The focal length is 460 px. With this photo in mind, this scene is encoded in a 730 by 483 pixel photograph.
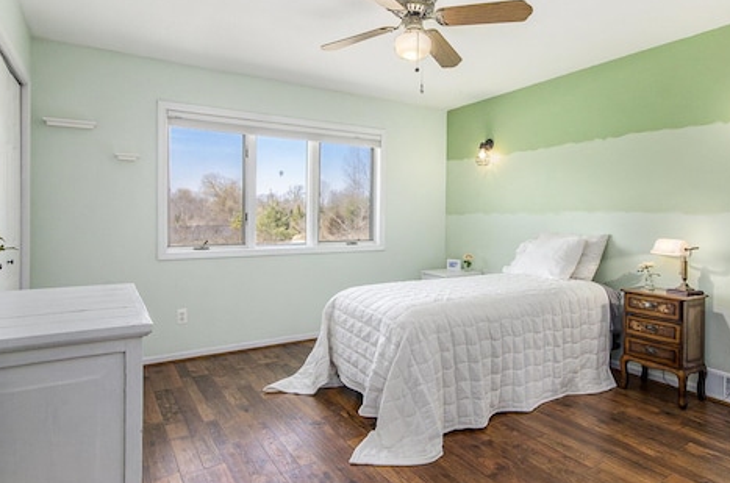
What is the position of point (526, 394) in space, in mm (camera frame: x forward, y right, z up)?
(2883, 1026, -965)

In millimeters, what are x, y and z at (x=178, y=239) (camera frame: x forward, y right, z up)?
(4068, -1569, 22)

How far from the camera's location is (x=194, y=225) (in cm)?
412

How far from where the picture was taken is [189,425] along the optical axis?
2802 millimetres

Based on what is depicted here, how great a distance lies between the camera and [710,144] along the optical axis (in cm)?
294

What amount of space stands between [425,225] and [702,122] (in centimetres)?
287

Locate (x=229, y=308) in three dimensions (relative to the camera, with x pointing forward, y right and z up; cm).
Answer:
(419, -118, -58)

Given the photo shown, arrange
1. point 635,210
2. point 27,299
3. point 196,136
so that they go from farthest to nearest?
point 196,136
point 635,210
point 27,299

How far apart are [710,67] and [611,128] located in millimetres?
779

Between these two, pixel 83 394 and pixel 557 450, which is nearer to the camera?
pixel 83 394

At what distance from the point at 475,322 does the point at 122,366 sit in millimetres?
1918

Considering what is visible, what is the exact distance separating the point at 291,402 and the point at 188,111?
2.51m

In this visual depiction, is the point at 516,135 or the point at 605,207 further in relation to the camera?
the point at 516,135

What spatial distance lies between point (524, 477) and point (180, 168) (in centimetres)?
345

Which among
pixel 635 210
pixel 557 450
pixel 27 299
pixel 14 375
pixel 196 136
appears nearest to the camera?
pixel 14 375

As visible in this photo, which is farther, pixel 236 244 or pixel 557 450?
pixel 236 244

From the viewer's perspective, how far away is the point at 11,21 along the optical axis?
8.78 ft

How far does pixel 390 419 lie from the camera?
2.46m

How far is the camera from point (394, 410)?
2.47 m

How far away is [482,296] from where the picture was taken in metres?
2.92

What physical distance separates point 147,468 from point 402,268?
127 inches

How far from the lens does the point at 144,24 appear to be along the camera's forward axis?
3125mm

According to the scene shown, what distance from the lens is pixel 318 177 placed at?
463cm
